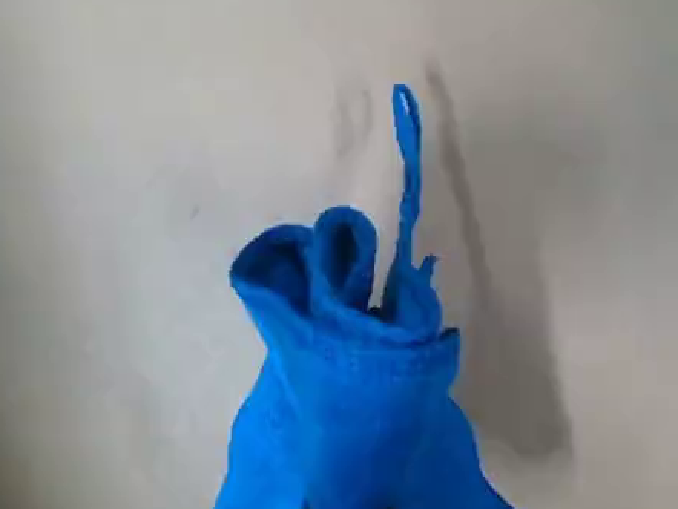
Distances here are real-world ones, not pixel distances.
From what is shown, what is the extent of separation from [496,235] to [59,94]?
176mm

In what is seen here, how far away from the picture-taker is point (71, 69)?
23.8 cm

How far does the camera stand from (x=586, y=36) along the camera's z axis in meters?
0.206

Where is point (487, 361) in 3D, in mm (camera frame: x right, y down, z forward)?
(60, 43, 233)

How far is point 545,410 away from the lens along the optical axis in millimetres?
233

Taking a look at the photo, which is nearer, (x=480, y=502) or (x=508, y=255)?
(x=480, y=502)

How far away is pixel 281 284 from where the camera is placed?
0.137m

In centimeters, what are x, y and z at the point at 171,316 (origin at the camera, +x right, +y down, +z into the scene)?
(-6.9, 2.6, 25.1)

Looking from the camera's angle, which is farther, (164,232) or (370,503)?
(164,232)

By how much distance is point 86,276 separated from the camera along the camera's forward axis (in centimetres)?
25.4

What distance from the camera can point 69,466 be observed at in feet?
0.899

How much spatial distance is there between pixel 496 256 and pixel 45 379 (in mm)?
201

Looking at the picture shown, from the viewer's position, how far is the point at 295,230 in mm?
142

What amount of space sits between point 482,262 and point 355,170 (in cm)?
6.0

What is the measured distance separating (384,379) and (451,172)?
11.5 cm

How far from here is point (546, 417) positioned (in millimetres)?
233

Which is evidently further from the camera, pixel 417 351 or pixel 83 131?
pixel 83 131

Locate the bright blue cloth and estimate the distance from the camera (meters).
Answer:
(355, 417), 0.127 meters
